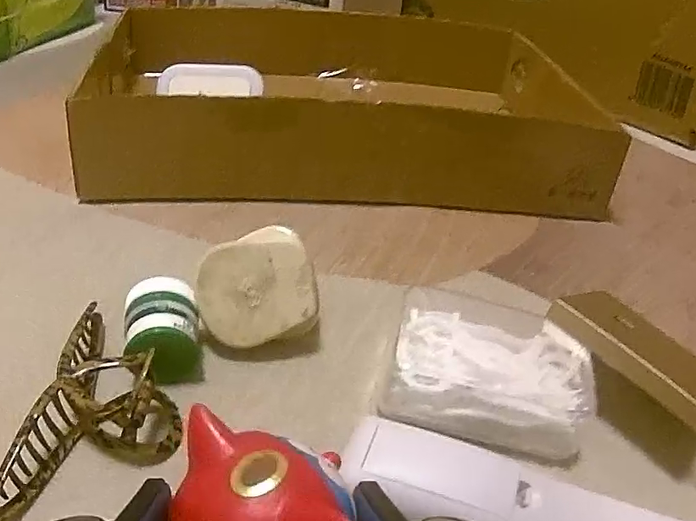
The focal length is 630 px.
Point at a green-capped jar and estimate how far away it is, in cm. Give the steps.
Position in the image: (158, 329)
Edge pixels: (156, 276), (165, 384)
Span in the image = √((165 − 156)² + (384 − 276)²) = 108 px
Real span ≈ 4.4 cm
Distance = focal length × real span ÷ span in the image = 630 × 4.4 ÷ 108 = 25.7 cm
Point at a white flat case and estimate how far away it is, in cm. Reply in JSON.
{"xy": [500, 497], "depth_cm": 20.1}
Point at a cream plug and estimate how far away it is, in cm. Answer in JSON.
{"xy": [257, 297], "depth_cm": 25.7}
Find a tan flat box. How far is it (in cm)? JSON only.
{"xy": [636, 362], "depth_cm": 22.3}
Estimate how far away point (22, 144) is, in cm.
41.1
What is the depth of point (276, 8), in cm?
46.6
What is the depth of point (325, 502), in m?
0.128
